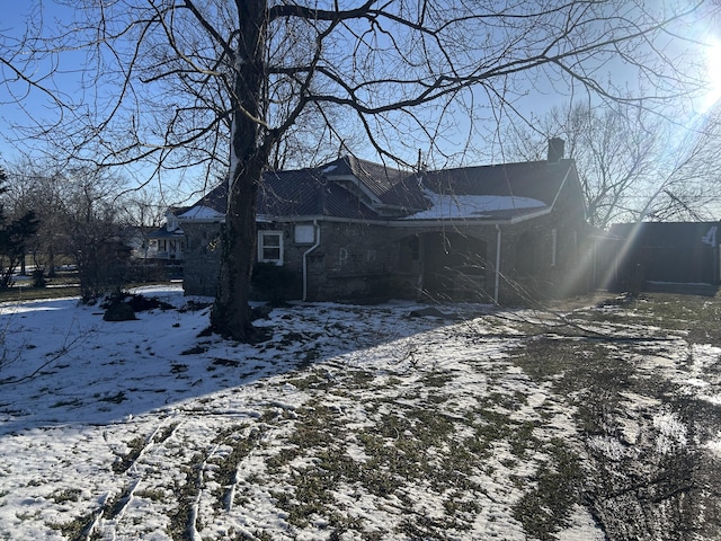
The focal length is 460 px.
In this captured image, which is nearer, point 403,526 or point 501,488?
point 403,526

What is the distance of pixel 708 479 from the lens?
405cm

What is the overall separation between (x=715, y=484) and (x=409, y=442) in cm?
263

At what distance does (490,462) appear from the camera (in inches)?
168

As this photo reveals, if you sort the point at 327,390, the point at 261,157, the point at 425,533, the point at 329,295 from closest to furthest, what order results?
the point at 425,533 → the point at 327,390 → the point at 261,157 → the point at 329,295

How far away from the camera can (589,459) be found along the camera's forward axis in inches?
173

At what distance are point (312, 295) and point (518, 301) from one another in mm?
6713

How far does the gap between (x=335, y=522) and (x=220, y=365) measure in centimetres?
456

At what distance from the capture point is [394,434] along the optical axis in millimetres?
4844

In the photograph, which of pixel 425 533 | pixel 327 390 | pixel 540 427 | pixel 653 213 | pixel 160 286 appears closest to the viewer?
pixel 425 533

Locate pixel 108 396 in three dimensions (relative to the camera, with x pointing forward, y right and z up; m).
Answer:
(5.84, -3.17, -1.58)

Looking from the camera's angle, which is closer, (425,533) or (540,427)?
(425,533)

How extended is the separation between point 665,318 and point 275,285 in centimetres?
1182

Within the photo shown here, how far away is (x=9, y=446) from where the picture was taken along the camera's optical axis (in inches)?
166

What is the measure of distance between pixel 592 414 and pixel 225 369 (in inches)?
201

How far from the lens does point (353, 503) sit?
3488mm

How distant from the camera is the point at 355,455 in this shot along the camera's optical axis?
4.31 meters

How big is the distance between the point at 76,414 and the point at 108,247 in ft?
52.7

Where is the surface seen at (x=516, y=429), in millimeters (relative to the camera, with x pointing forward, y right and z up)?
(5066, 1702, -1739)

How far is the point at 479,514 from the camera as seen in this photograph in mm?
3424

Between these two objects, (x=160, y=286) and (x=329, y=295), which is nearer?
(x=329, y=295)

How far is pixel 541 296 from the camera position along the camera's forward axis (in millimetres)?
17266

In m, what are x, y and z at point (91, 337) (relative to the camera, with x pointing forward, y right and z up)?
(9.30, -5.38, -1.34)
